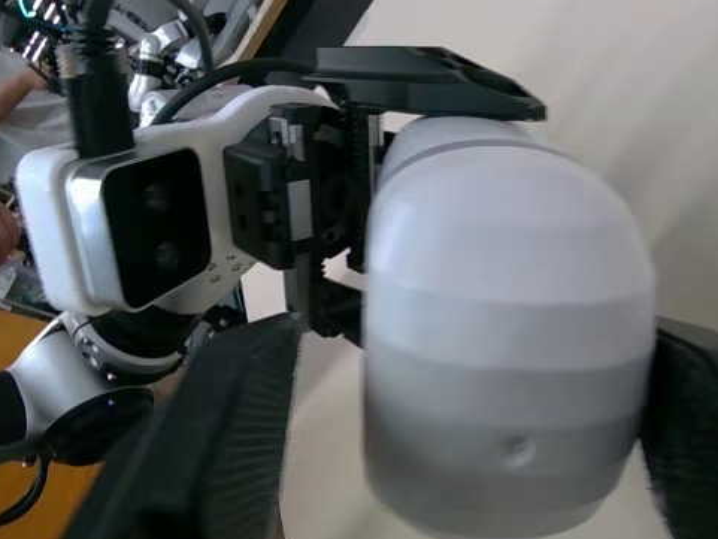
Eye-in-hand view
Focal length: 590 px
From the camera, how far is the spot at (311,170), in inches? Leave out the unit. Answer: 7.2
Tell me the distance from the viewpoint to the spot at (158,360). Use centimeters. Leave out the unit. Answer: 32.6
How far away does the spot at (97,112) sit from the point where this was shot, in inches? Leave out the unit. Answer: 6.4
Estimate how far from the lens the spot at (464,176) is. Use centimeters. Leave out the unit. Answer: 8.6
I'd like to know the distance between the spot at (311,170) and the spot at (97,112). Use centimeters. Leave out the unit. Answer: 6.1
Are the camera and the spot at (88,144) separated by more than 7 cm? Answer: yes
